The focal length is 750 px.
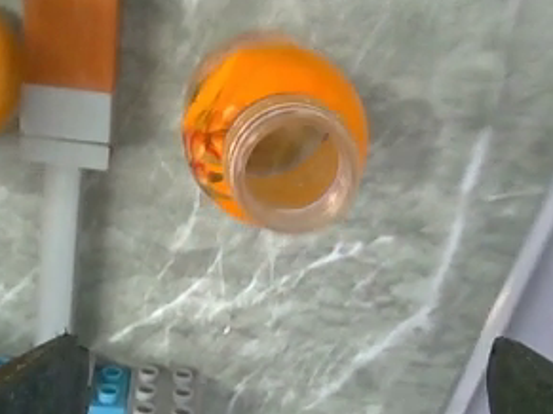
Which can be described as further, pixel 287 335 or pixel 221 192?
pixel 287 335

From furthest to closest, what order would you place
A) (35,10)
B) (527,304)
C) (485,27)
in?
(527,304) > (485,27) > (35,10)

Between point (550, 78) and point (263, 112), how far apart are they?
0.17 meters

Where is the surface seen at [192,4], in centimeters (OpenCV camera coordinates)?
(-3.3, -8.1, 30.8)

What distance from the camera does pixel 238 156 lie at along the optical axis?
0.22 m

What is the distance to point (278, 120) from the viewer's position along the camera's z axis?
22.2 cm

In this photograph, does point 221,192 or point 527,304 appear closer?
point 221,192

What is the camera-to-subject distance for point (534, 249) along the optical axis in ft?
1.18

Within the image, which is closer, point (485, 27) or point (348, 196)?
point (348, 196)

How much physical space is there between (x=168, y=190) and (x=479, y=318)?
0.17 metres

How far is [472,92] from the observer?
0.33 m

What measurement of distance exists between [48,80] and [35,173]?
0.186 feet

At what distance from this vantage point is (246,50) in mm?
261

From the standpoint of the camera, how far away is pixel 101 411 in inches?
12.66

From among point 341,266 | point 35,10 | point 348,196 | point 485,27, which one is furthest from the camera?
point 341,266

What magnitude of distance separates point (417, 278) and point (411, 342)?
0.04m

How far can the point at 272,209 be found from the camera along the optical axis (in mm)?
232

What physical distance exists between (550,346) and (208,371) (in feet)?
0.56

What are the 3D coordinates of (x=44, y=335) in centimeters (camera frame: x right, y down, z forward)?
(-9.8, 5.4, 31.7)

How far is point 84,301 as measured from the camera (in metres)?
0.34

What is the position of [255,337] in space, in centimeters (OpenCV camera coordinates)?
(-1.0, 6.2, 35.5)

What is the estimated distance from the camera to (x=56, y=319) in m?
0.32

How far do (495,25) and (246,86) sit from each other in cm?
14.1
